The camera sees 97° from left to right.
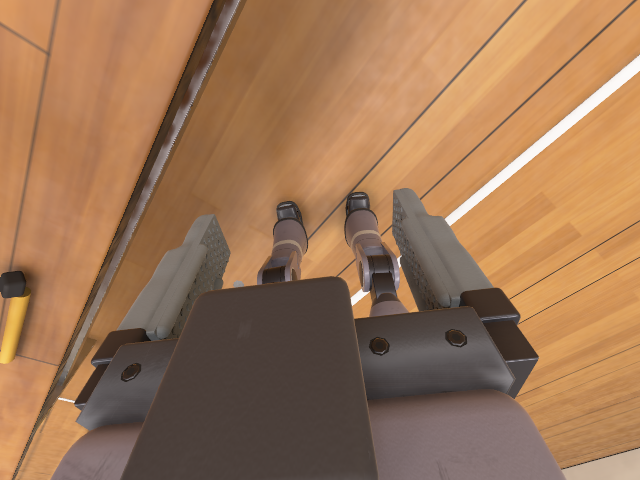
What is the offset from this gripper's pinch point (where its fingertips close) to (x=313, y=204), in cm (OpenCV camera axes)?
(-2.0, -14.1, 104.1)

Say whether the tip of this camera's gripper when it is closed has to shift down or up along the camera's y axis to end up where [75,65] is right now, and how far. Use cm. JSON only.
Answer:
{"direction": "up", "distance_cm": 15.2}

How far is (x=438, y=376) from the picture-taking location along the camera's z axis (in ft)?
0.194

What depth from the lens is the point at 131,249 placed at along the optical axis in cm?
131.1

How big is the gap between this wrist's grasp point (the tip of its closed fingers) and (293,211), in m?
1.014

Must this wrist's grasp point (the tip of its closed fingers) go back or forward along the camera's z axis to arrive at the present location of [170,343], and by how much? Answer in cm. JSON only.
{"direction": "back", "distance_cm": 8.3}

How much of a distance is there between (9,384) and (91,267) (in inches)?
17.69

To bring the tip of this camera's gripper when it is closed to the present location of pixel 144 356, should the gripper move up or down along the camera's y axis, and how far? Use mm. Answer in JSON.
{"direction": "down", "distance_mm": 39}

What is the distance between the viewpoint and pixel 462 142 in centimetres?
106.0

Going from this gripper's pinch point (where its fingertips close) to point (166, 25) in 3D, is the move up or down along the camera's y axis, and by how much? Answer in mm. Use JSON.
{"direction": "up", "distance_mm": 177}

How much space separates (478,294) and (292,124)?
40.28 inches

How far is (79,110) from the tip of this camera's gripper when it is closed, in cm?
29.2

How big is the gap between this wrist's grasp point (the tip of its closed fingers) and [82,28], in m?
0.278

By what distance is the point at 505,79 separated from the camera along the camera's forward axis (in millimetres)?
939

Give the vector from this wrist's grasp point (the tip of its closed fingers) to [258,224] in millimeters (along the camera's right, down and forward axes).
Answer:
(-265, -59, 1092)

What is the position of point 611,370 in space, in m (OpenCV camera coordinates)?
(2.192, 0.981, 2.125)

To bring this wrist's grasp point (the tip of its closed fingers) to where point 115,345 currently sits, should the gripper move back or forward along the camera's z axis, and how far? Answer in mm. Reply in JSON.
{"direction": "back", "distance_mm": 71}

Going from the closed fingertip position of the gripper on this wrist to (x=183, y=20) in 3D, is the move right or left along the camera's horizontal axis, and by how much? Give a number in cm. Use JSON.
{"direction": "left", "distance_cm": 11.0}

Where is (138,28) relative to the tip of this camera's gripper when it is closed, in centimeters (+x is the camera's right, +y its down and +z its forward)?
(-15.1, -17.5, 8.9)

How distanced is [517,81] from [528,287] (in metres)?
1.106
